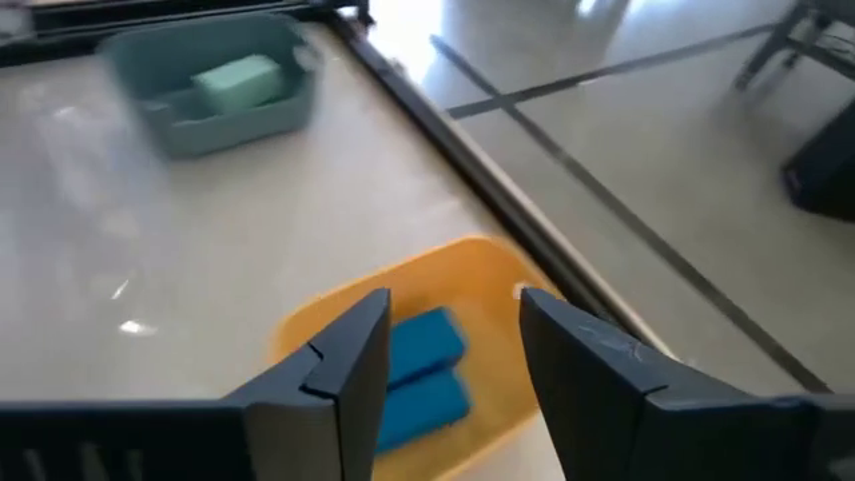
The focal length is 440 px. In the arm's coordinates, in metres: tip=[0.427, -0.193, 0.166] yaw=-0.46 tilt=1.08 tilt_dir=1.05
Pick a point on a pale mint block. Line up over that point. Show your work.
Pale mint block: pixel (241, 80)
Going straight down, the gripper lands at: (409, 467)
Error right in the picture ≈ -0.156 m
Error up in the picture ≈ 0.283 m
Picture right, in the arm's axes = (cos(yaw), sin(yaw)) = (cos(-0.46), sin(-0.46)) = (0.896, -0.444)
Picture up, in the arm's axes = (-sin(yaw), cos(yaw)) = (0.444, 0.896)
Move = error right * picture right + error up * picture up = -0.156 * (0.896, -0.444) + 0.283 * (0.444, 0.896) = (-0.014, 0.323) m
Target = tip + move = (0.427, -0.193) + (-0.014, 0.323) = (0.413, 0.130) m
Distance to move = sqrt((-0.014)^2 + 0.323^2) = 0.323 m
Lined up before moving (within 0.02 m)? 0.323 >= 0.02, so no
